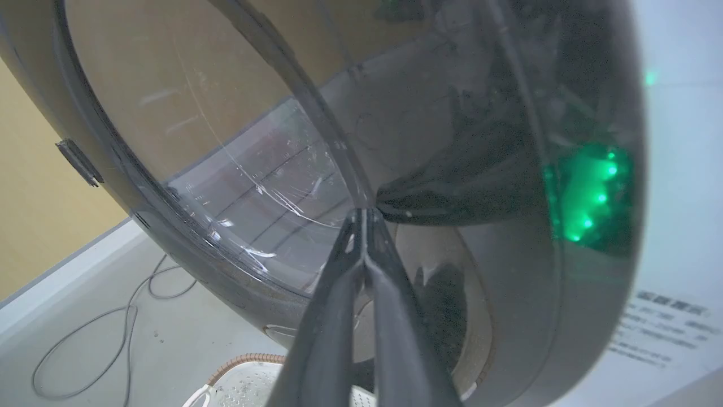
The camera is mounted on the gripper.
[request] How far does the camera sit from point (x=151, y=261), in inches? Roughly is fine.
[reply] I'd estimate 32in.
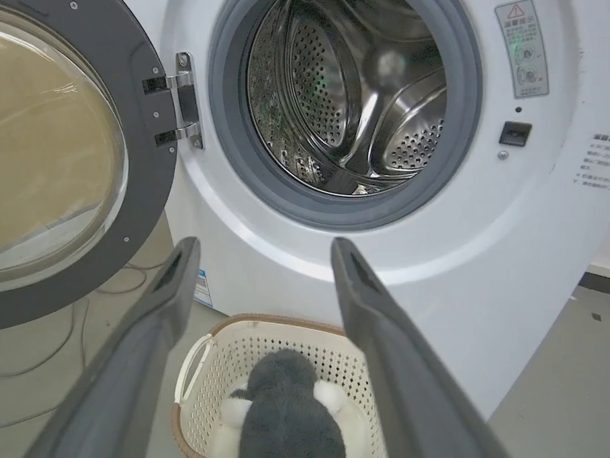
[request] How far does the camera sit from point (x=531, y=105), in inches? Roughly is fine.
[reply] I'd estimate 12in.
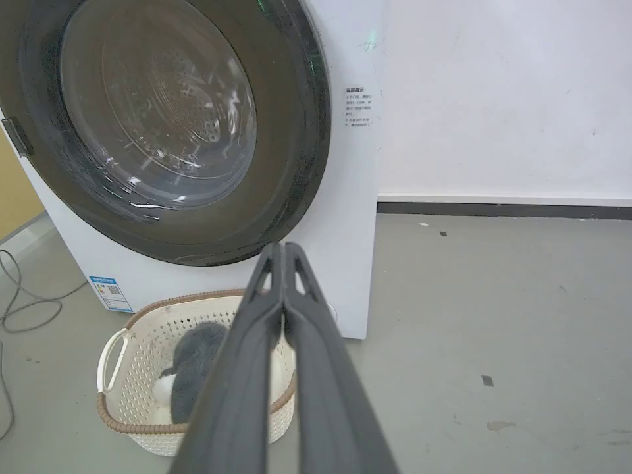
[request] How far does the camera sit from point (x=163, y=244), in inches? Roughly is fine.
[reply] I'd estimate 20in.
